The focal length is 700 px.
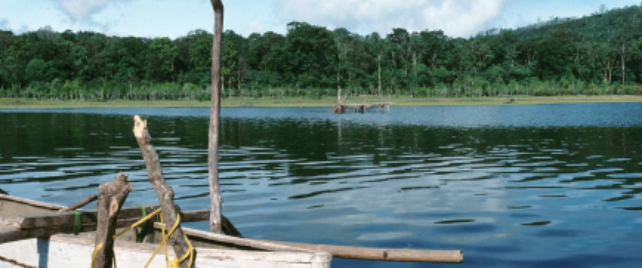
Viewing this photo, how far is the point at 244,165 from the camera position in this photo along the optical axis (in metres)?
23.1

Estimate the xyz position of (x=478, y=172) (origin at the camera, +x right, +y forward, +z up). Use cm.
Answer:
(445, 2209, -110)

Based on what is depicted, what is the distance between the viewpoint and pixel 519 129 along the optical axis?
41840 millimetres

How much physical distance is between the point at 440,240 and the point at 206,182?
24.7 ft

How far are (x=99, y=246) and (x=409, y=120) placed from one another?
47154mm

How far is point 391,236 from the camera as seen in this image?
41.4ft

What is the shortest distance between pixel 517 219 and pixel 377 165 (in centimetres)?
975

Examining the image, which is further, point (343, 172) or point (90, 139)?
point (90, 139)

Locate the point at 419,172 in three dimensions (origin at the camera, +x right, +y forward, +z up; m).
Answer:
(2.76, 21.91, -1.12)

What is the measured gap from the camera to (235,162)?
23.9 m

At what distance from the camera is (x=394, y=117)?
56.2m

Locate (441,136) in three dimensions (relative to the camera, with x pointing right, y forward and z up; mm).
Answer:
(5712, 36804, -95)

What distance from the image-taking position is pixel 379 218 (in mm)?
14291

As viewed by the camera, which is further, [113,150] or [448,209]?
[113,150]

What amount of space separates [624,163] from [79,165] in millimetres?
17495

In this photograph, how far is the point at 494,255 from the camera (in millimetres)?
11375

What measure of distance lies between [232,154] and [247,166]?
3.91 metres

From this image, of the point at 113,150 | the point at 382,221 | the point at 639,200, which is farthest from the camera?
the point at 113,150

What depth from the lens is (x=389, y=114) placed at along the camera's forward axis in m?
61.2

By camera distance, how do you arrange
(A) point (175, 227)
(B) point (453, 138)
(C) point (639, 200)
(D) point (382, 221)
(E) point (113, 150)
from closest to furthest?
(A) point (175, 227), (D) point (382, 221), (C) point (639, 200), (E) point (113, 150), (B) point (453, 138)

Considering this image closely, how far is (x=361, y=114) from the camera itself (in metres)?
60.0

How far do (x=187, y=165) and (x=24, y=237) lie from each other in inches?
610

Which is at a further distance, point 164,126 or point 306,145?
point 164,126
